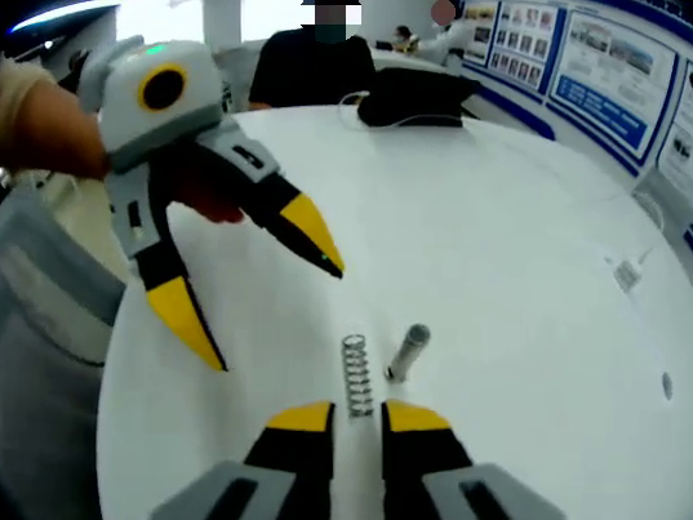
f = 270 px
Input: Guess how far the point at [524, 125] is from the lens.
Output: Around 217.4 centimetres
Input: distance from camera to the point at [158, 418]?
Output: Around 12.8 centimetres
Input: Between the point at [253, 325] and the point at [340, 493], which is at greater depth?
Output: The point at [253, 325]
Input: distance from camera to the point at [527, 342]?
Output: Around 17.9 centimetres
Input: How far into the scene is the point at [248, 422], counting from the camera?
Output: Around 13.7 centimetres
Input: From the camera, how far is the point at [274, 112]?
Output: Around 50.5 centimetres
